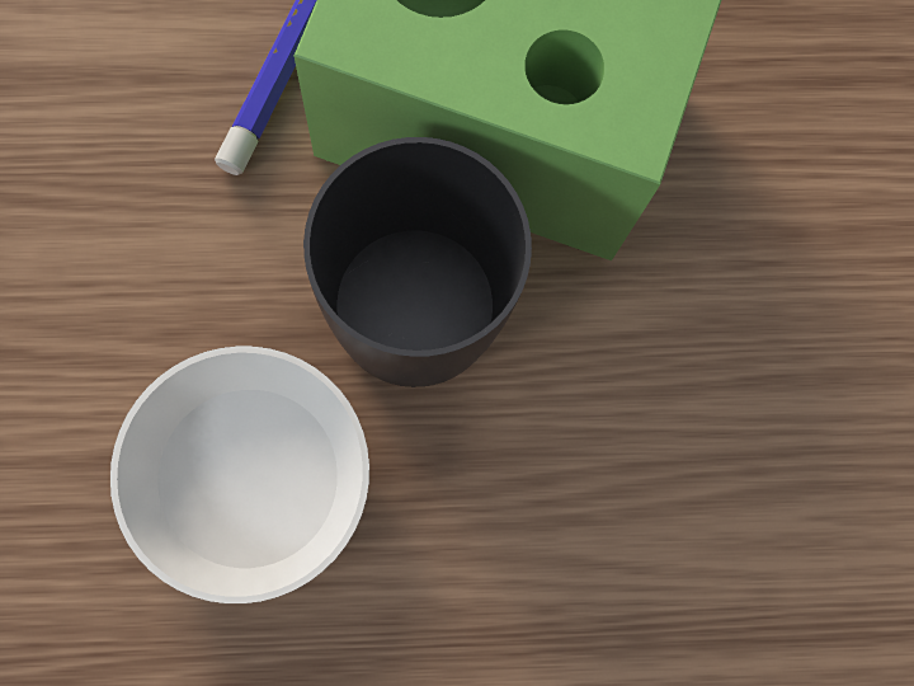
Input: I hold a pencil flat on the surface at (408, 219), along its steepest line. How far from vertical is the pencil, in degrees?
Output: 5
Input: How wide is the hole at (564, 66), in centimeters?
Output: 2
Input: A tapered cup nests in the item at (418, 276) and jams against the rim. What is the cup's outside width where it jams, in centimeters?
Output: 6
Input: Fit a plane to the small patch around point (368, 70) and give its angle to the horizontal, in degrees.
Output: 0
